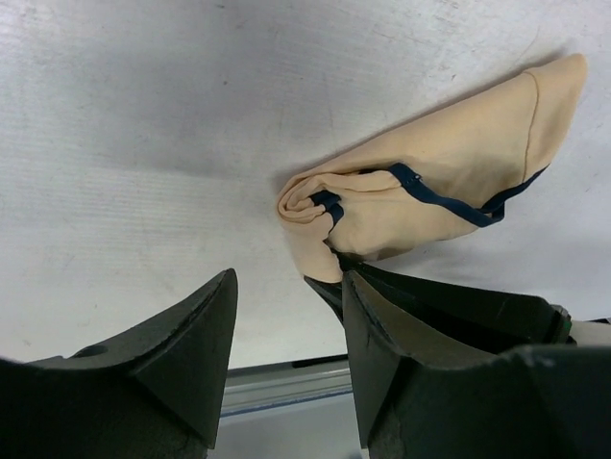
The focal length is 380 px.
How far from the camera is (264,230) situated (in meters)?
0.212

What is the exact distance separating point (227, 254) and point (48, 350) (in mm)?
130

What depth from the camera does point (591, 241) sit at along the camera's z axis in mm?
364

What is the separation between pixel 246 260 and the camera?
0.226 meters

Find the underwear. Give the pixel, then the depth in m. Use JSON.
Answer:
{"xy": [440, 182], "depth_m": 0.216}

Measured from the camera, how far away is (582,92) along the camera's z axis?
213 millimetres

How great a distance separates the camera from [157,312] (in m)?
0.235

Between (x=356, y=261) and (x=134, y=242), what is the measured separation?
126 mm

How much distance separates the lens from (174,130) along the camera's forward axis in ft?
0.504

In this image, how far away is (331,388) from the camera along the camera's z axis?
44.0 centimetres

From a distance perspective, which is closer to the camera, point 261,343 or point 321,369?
point 261,343

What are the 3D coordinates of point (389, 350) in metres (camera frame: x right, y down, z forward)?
(0.016, 0.023, 0.072)

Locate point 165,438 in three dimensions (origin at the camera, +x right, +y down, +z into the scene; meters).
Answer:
(-0.028, 0.041, 0.073)

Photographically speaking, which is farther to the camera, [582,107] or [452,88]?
[582,107]

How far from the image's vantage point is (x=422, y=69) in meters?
0.170

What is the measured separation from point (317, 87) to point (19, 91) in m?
0.108

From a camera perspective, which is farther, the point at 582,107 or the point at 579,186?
the point at 579,186

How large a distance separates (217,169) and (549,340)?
0.564 ft
